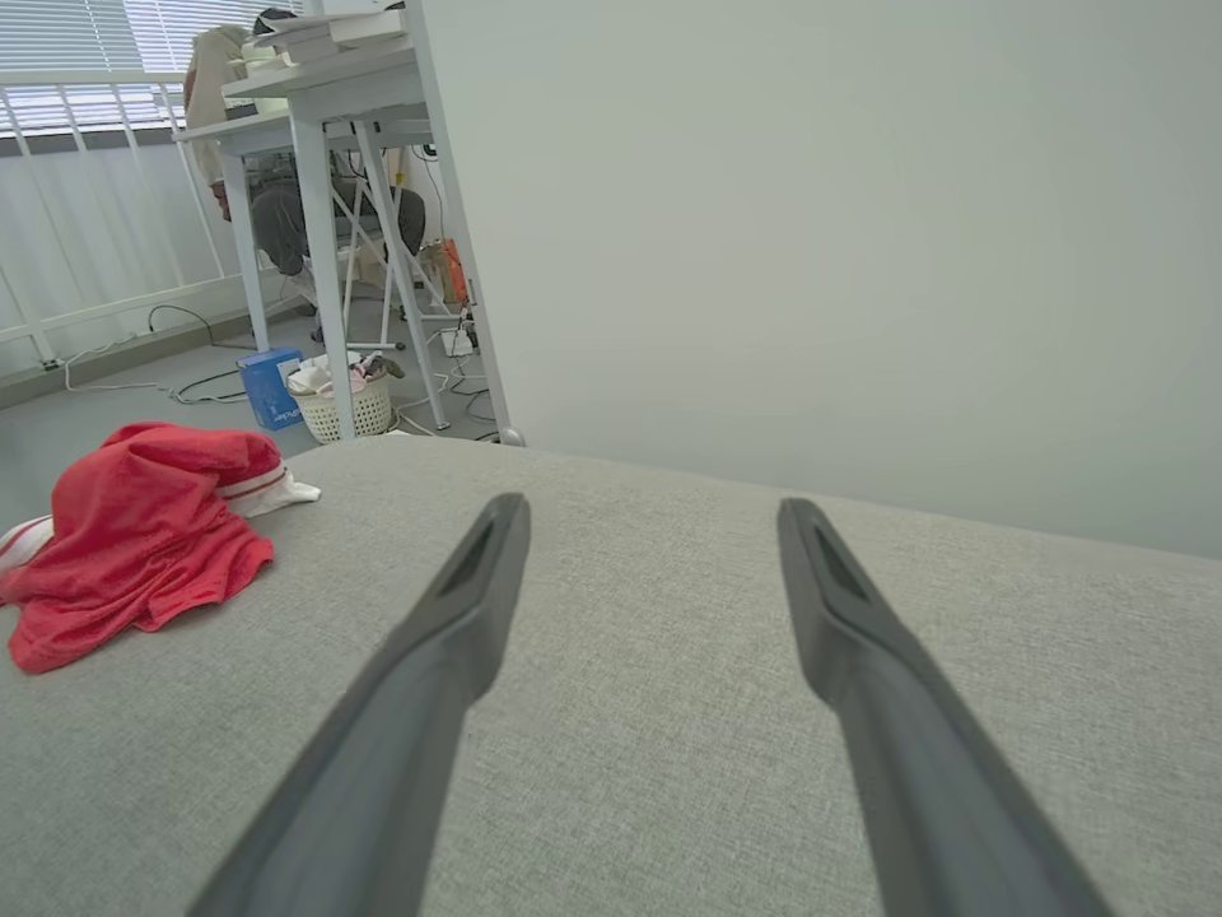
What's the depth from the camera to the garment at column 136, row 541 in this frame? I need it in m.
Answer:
Approximately 0.36 metres.
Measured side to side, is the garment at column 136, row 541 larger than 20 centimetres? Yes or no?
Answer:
No.
